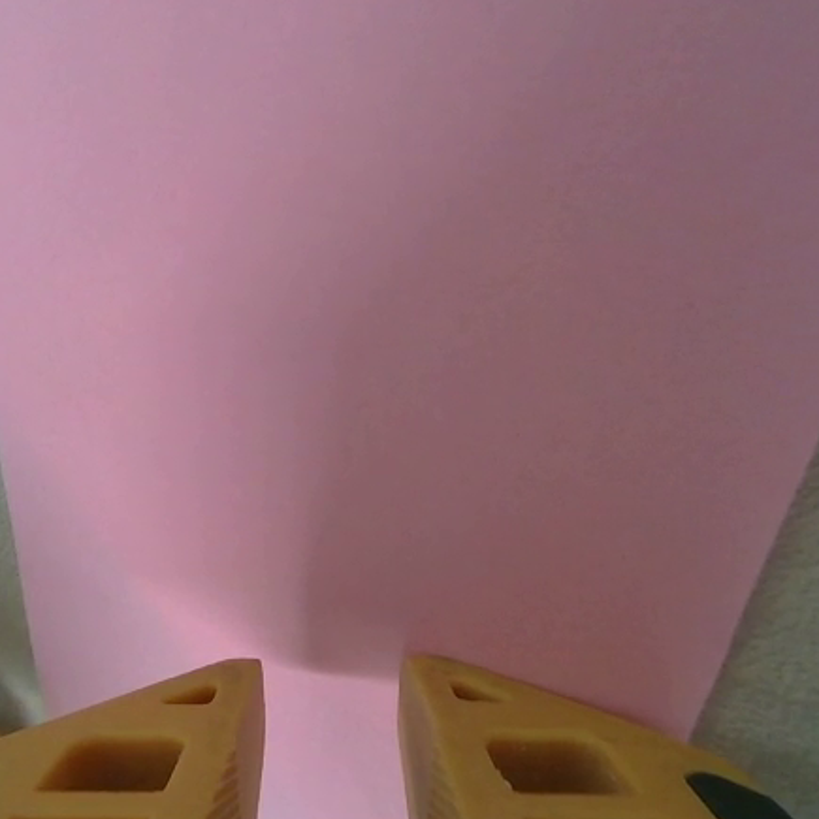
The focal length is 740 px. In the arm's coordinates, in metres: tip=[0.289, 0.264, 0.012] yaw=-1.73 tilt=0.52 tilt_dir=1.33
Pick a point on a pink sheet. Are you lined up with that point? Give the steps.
Pink sheet: at (424, 307)
Spot straight below the gripper: (353, 671)
Offset right in the image ≈ 0.008 m
Offset up in the image ≈ 0.050 m
Image right, in the arm's axes = (cos(yaw), sin(yaw)) = (cos(-1.73), sin(-1.73)) = (-0.159, -0.987)
Image up, in the arm's axes = (-sin(yaw), cos(yaw)) = (0.987, -0.159)
Move = offset right × image right + offset up × image up = 0.008 × (-0.159, -0.987) + 0.050 × (0.987, -0.159) = (0.048, -0.016) m
Target = tip + move = (0.289, 0.264) + (0.048, -0.016) = (0.337, 0.248) m
Length of the move = √(0.048² + (-0.016)²) = 0.051 m
Lined up (within 0.02 m)? 0.051 ≥ 0.02, so no
